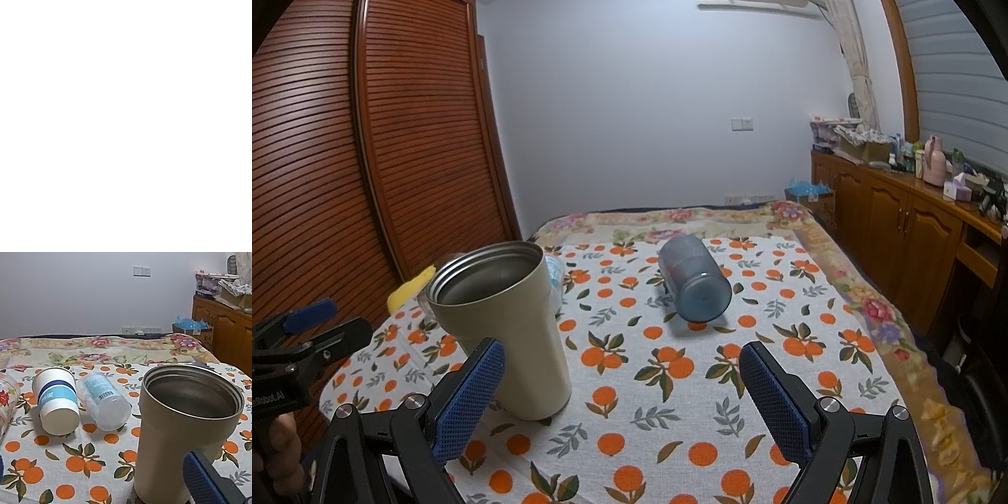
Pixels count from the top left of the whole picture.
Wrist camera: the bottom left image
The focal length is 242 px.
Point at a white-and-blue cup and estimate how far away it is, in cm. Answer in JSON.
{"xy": [55, 405], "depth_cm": 31.1}
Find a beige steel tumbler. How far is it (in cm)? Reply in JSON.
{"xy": [178, 435], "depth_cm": 16.6}
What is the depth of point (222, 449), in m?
0.307
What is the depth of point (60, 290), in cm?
212.7
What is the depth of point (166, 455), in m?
0.183
